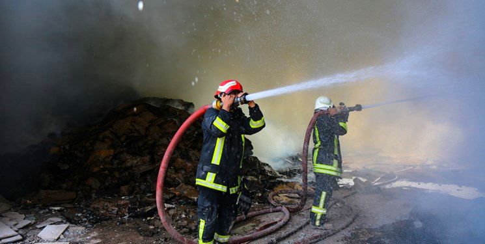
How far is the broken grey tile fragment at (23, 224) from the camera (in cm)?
384.2
